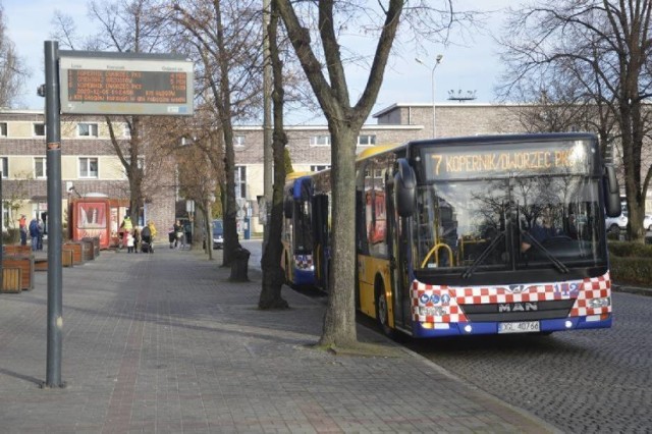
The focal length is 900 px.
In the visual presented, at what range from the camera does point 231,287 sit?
74.6 feet

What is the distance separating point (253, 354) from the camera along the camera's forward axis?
11367 millimetres

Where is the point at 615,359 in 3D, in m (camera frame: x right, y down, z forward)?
(3.67, 1.80, 11.39)

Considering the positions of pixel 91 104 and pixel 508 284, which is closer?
pixel 91 104

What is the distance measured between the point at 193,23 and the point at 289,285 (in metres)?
7.58

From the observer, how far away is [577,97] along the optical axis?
2638 cm

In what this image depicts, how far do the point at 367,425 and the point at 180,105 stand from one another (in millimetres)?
3732

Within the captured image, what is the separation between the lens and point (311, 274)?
2238 cm

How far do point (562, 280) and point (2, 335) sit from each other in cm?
798

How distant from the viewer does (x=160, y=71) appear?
8984mm

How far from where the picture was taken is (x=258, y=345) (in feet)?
39.7

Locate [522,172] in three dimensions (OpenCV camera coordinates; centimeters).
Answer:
(256, -58, 1174)

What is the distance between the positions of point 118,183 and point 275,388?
59.0 m

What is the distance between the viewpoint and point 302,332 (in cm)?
1359

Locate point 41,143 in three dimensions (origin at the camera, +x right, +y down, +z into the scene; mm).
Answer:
(-21736, -5638, 68625)

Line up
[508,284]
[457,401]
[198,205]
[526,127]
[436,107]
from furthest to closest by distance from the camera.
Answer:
[436,107]
[198,205]
[526,127]
[508,284]
[457,401]

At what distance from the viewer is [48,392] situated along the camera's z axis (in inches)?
341

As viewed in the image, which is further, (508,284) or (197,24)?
(197,24)

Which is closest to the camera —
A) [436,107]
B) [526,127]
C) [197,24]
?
[197,24]

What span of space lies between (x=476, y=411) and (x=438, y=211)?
4.03 metres

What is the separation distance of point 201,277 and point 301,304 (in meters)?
9.12

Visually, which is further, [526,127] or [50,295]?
[526,127]

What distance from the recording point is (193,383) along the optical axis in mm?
9297
